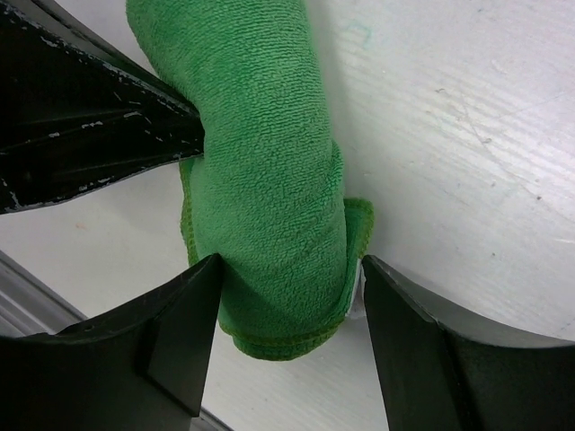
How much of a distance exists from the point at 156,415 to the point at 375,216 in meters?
0.123

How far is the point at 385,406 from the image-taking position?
0.113 metres

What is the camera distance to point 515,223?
6.01 inches

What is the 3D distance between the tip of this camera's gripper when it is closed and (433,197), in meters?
0.072

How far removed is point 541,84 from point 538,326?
104 mm

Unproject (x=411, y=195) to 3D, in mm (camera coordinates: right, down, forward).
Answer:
(54, -12, 164)

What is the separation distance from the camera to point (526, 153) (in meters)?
0.148

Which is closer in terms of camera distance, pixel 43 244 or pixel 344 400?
pixel 344 400

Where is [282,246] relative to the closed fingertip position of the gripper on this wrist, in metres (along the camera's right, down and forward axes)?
(-0.003, -0.008, -0.015)

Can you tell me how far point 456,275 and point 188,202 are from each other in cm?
13.0

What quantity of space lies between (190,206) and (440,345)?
0.412ft

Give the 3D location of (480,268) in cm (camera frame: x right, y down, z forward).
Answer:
(8.4, 2.2, 16.0)

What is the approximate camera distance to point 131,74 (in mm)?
125

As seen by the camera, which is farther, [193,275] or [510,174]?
[510,174]

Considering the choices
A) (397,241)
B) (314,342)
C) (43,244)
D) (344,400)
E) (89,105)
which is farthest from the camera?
(43,244)

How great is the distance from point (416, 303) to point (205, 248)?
0.293 ft

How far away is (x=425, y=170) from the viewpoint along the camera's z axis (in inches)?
6.31

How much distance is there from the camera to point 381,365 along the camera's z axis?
119 mm

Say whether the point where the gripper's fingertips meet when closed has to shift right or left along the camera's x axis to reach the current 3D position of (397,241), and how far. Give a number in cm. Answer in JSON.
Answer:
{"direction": "right", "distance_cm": 5.1}

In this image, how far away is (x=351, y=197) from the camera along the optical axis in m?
0.172

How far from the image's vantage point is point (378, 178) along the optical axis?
0.167 m

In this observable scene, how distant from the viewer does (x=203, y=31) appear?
12.4 cm

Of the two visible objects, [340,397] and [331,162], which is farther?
[340,397]

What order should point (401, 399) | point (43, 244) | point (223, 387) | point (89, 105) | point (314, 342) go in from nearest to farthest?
point (401, 399) → point (89, 105) → point (314, 342) → point (223, 387) → point (43, 244)

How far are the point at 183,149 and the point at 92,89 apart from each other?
4.0 cm

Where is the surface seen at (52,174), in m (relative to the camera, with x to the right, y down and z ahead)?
(-0.089, -0.017, 0.128)

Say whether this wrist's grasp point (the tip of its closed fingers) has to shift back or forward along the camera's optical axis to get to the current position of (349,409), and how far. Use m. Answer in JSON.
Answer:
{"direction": "forward", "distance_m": 0.040}
